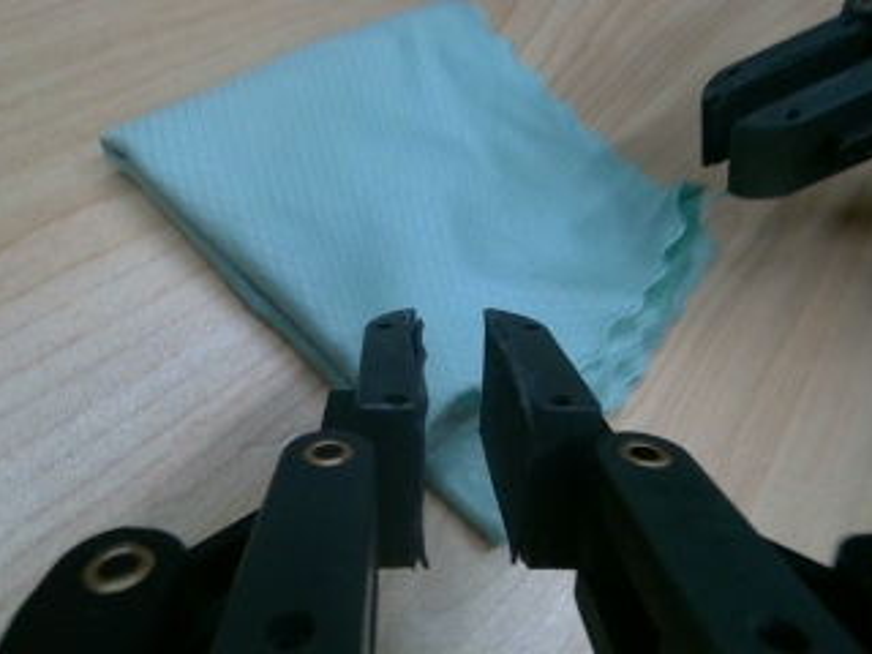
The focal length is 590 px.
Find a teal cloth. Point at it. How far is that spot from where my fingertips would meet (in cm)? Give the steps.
Where the fingertips would meet: at (443, 366), depth ≈ 11.4 cm
Teal cloth: at (382, 181), depth ≈ 16.0 cm
Ahead = object depth - fingertip depth = 16.0 - 11.4 = 4.6 cm
Right of the fingertips ≈ -1.2 cm
Down from the fingertips ≈ -4.7 cm
Distance = √(ahead² + right² + down²) = √(4.6² + (-1.2)² + (-4.7)²) = 6.7 cm
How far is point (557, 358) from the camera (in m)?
0.085
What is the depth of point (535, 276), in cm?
15.5
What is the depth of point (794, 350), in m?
0.172
